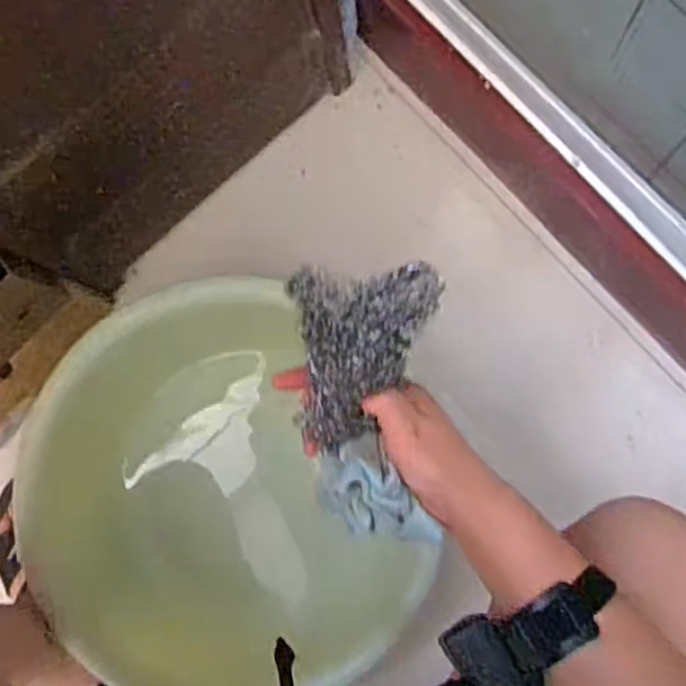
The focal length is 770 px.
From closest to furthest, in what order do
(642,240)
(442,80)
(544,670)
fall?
1. (544,670)
2. (642,240)
3. (442,80)

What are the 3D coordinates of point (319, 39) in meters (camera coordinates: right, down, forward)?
(-0.022, -0.286, 0.725)

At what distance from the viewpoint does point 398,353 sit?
455 millimetres

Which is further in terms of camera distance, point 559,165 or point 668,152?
point 559,165

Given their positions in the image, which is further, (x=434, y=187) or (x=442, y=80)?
(x=434, y=187)

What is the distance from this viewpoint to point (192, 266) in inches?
34.26

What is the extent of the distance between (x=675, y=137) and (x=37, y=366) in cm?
61.3

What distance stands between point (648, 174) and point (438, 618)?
1.342 feet

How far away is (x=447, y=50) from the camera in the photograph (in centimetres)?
73.4

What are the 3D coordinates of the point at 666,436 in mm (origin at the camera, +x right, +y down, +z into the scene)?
(337, 98, 792)

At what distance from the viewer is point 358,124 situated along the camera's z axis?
2.777 feet

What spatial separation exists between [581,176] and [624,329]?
0.618 ft

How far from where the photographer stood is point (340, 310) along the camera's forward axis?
45.1 centimetres

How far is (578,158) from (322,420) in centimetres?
37.4

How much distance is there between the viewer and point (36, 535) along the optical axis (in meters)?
0.70

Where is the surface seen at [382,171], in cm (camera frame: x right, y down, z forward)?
(4.4, -19.1, 85.6)

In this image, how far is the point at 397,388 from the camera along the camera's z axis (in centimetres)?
47.3

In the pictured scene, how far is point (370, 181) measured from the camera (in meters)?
0.86

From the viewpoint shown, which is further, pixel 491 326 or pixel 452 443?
pixel 491 326

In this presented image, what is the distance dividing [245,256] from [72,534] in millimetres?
349

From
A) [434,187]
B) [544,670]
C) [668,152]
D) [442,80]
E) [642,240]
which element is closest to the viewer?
[544,670]

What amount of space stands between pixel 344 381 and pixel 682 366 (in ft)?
1.59

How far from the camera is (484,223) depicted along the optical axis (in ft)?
2.76
